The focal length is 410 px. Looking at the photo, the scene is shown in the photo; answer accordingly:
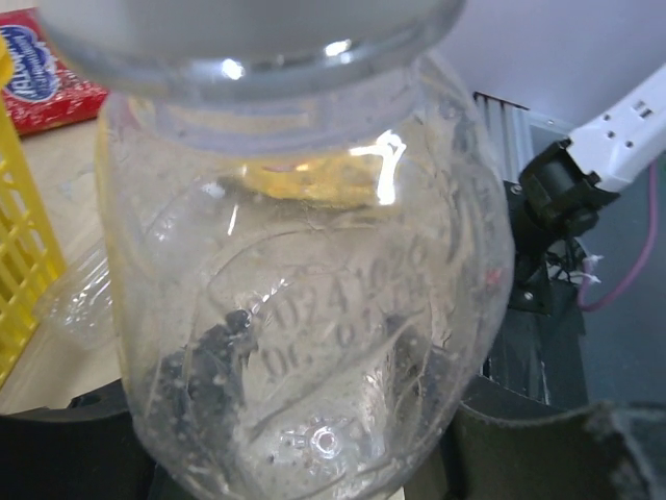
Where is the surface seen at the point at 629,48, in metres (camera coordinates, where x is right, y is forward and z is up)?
(0.416, 0.577, 0.294)

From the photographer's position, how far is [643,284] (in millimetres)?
534

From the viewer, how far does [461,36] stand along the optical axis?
603 mm

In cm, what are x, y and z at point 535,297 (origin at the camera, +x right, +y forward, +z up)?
(23.4, 48.2, -5.3)

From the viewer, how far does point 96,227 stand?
0.422 meters

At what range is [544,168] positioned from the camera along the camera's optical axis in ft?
1.389

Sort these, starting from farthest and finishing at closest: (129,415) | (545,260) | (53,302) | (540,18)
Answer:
(540,18), (545,260), (53,302), (129,415)

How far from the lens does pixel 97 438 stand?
53 millimetres

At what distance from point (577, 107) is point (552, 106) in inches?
1.55

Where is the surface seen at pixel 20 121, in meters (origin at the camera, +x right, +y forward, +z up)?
(-0.348, 0.437, 0.144)

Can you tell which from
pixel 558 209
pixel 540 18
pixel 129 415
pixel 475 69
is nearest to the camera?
pixel 129 415

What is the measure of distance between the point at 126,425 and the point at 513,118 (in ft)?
2.400

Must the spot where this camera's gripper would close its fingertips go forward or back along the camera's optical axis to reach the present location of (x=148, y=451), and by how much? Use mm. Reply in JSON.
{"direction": "back", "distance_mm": 81}

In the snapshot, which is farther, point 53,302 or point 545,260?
point 545,260

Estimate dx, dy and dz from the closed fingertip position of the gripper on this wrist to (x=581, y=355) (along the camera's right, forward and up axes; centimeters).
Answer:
(28.3, 30.8, -9.2)

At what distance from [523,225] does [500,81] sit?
12.10 inches

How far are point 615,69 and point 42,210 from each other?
751mm

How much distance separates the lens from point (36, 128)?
0.454m

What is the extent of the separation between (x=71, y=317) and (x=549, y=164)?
1.589 feet

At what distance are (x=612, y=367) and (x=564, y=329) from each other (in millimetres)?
65

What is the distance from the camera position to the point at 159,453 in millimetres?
71

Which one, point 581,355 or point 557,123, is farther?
point 557,123

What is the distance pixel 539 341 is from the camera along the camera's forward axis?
0.455 metres

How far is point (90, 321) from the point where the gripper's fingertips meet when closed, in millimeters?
310

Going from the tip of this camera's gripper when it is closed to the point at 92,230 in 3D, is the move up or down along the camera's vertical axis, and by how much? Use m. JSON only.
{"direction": "up", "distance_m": 0.048}

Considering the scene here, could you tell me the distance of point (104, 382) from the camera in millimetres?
351

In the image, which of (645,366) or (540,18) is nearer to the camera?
(645,366)
